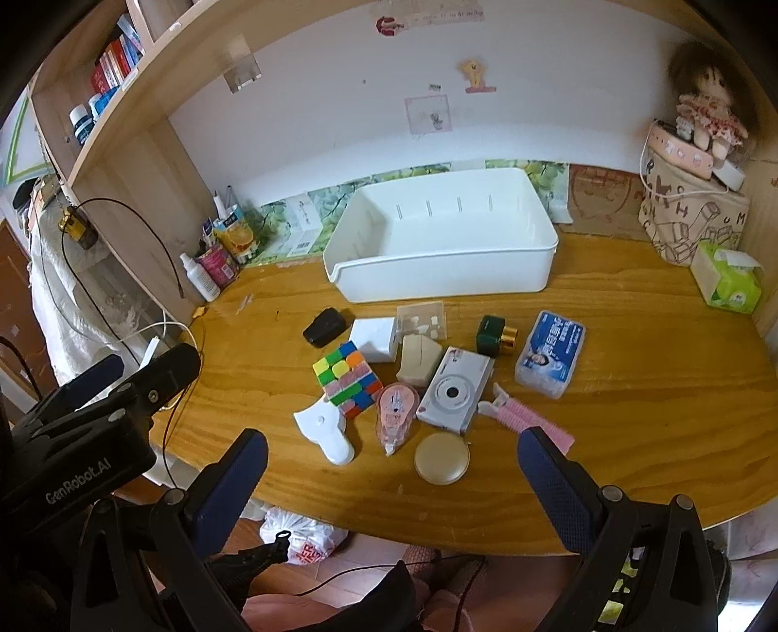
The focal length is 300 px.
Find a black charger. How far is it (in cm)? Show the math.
Location: (325, 327)
Opposite edges: (310, 344), (341, 313)
Apparent size = sqrt((341 - 310)**2 + (344 - 313)**2) = 44 px
Actual size ~ 6.1 cm
Distance = focal length * actual size / apparent size = 300 * 6.1 / 44 = 41.6 cm
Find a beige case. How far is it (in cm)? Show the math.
Location: (417, 360)
Opposite edges: (401, 354), (437, 369)
Apparent size = sqrt((437 - 401)**2 + (369 - 354)**2) = 39 px
Actual size ~ 4.4 cm
Distance = focal length * actual size / apparent size = 300 * 4.4 / 39 = 33.8 cm
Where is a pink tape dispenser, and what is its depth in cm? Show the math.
Location: (397, 409)
Opposite edges: (384, 449), (404, 384)
Apparent size = sqrt((404 - 384)**2 + (449 - 384)**2) = 68 px
Actual size ~ 7.4 cm
Distance = focal length * actual size / apparent size = 300 * 7.4 / 68 = 32.6 cm
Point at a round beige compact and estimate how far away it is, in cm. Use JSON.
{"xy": [441, 458], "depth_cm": 27.1}
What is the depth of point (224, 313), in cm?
55.6
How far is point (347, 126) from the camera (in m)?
0.432
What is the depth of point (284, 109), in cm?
40.7
